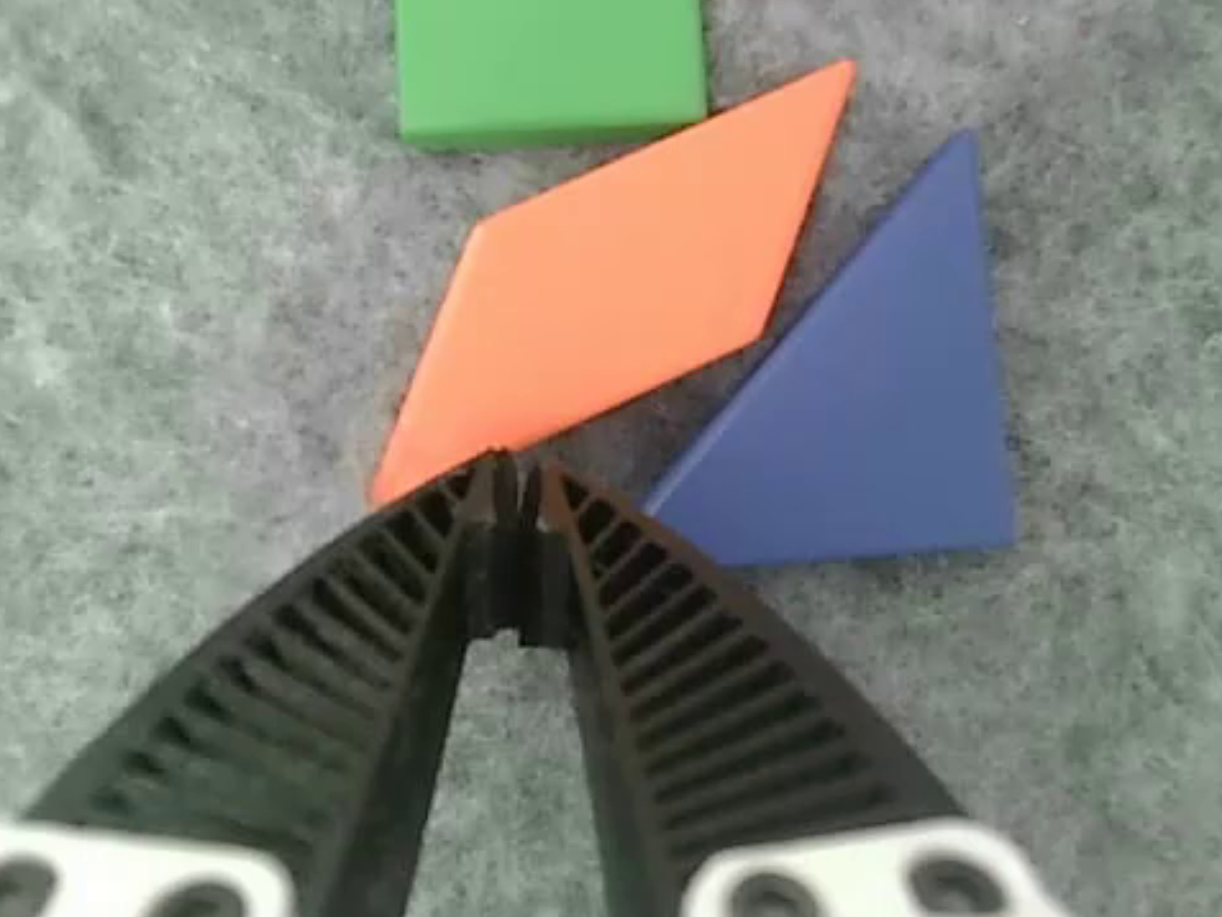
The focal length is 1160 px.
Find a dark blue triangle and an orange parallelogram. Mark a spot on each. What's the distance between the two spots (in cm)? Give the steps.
Dark blue triangle: at (862, 446), depth ≈ 13.2 cm
Orange parallelogram: at (639, 270), depth ≈ 13.4 cm
Difference in the image plane ≈ 3.2 cm
Depth difference = 13.4 - 13.2 = 0.2 cm
Total distance = √(difference in the image plane² + depth difference²) = √(3.2² + 0.2²) = 3.2 cm
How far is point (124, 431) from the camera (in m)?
0.138
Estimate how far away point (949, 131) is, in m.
0.146
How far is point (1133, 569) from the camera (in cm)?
14.1
